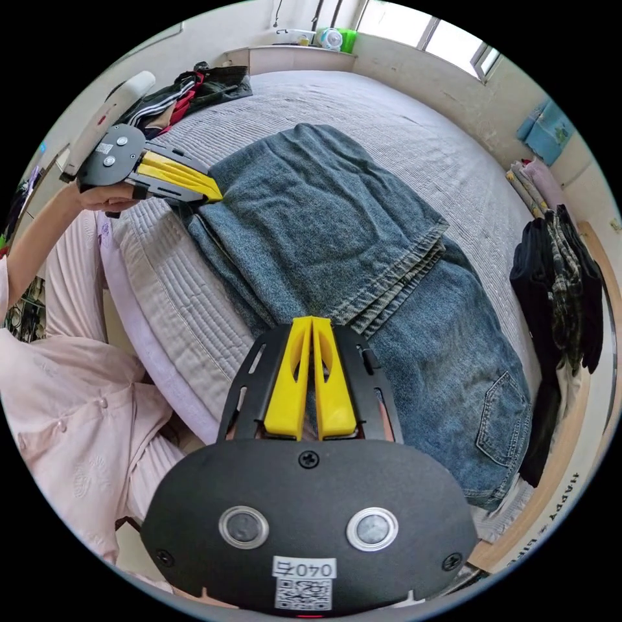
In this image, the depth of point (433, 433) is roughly 0.168 metres.
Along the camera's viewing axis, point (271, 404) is 0.067 metres out.
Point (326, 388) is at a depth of 0.073 metres.
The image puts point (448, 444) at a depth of 0.166 metres.
